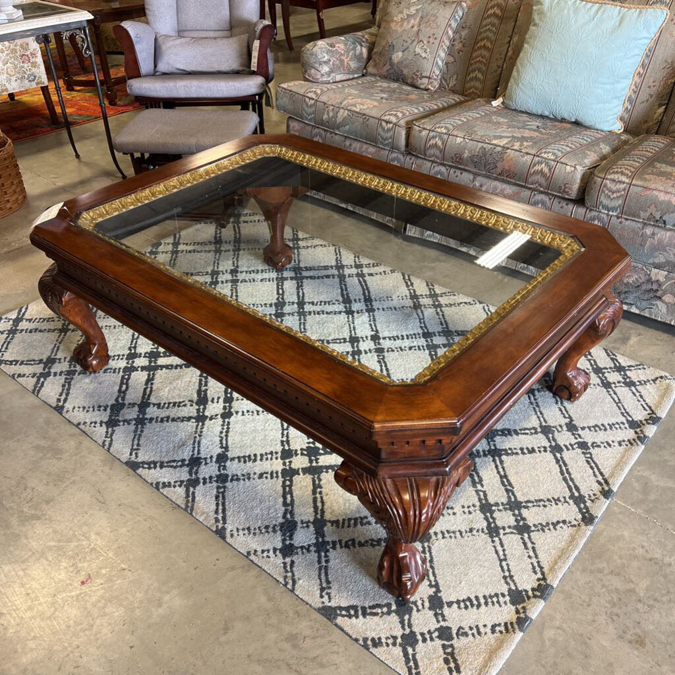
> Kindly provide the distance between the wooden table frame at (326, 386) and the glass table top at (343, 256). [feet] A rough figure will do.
2
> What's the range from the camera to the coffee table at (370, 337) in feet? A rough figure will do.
7
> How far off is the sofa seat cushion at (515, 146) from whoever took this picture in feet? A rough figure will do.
10
